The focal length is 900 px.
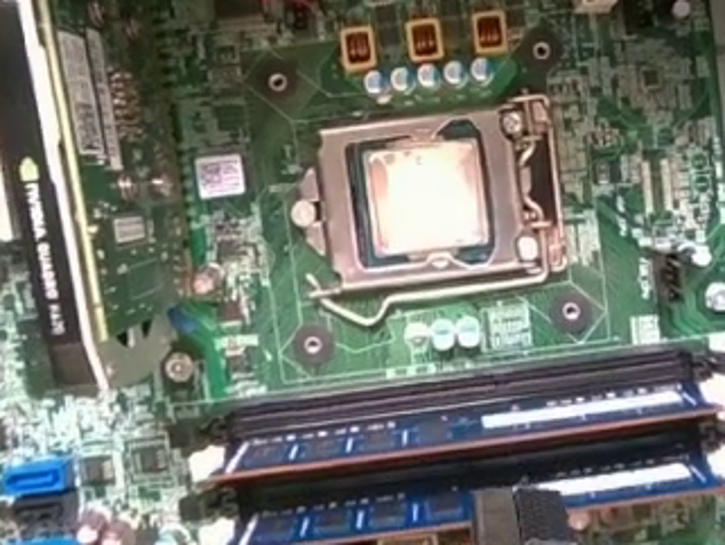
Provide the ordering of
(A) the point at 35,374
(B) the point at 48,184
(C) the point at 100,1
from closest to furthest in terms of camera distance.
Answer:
(B) the point at 48,184 < (C) the point at 100,1 < (A) the point at 35,374

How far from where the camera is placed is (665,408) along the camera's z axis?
0.771 feet

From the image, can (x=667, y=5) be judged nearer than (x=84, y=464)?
Yes

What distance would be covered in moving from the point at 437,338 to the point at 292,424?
0.048 metres

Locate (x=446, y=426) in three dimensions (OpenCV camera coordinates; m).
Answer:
(0.023, 0.042, 0.243)

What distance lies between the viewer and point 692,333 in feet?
0.832

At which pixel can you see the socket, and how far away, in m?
(427,197), 0.249 m

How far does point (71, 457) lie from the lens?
267 millimetres

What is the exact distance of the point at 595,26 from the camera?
0.247 m

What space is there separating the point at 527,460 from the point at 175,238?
11.3cm

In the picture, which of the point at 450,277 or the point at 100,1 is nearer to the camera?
the point at 100,1

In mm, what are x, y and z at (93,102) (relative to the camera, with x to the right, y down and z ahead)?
(-59, -37, 200)

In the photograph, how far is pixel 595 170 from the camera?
0.824 feet

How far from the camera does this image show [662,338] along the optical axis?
0.255 metres

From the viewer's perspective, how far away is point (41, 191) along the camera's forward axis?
189 mm

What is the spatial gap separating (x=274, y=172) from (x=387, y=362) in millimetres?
63

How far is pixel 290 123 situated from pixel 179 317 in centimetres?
6.4

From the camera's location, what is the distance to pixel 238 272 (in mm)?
260

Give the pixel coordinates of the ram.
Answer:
[461, 500]
